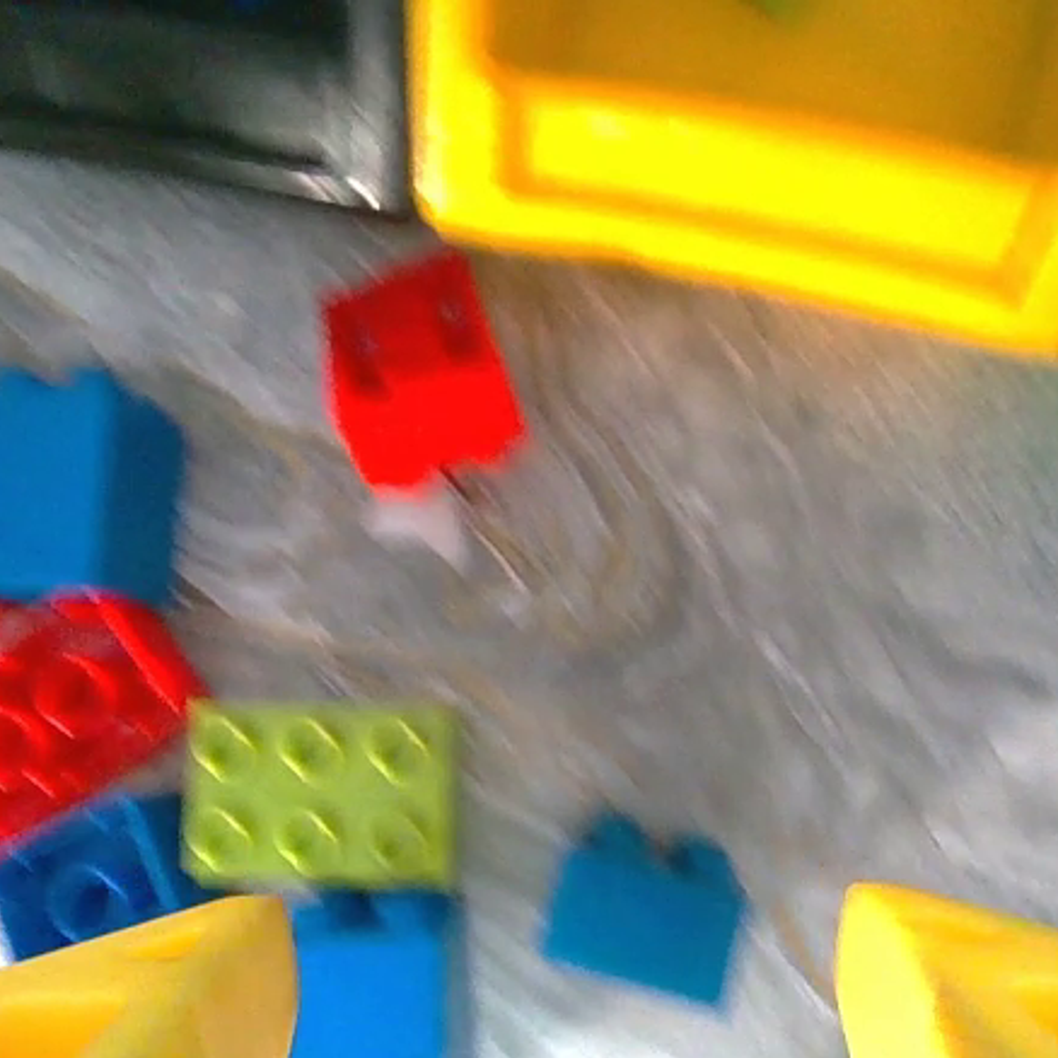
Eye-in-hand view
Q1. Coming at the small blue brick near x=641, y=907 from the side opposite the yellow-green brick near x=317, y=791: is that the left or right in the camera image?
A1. Right

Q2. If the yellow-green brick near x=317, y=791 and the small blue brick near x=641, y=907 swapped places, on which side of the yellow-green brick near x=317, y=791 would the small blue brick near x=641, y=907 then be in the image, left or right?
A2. Left

